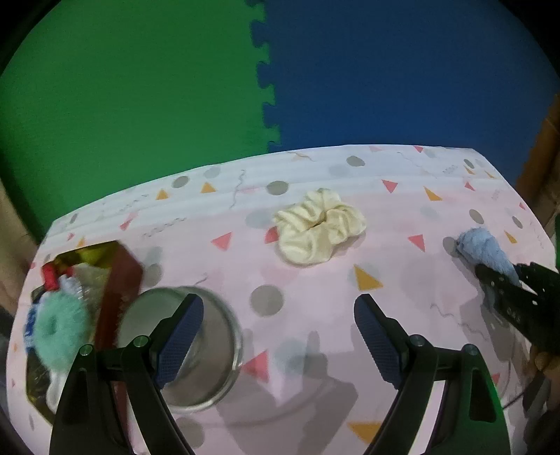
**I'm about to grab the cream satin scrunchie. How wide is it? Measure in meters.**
0.060 m

